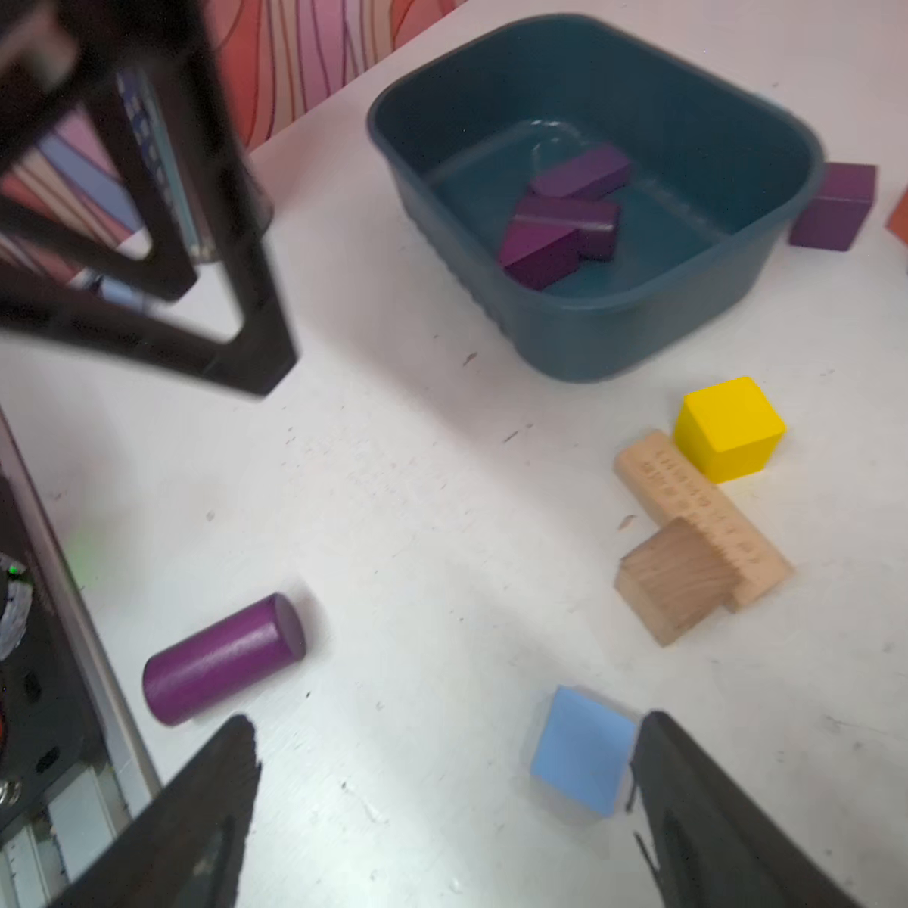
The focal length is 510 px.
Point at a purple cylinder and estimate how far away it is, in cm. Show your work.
Location: (254, 641)
Endpoints: (206, 628), (239, 691)
Span in pixels = sqrt((239 - 206)**2 + (691 - 628)**2) = 71 px
True span ~ 2.9 cm
Distance from the camera = focal length * true span / span in pixels = 510 * 2.9 / 71 = 20.8 cm
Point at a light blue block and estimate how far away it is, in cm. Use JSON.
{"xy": [587, 739], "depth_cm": 18.3}
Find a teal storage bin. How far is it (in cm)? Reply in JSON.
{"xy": [557, 86], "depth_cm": 36.7}
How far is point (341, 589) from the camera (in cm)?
24.6
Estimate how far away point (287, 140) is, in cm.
47.3
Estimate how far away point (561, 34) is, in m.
0.344
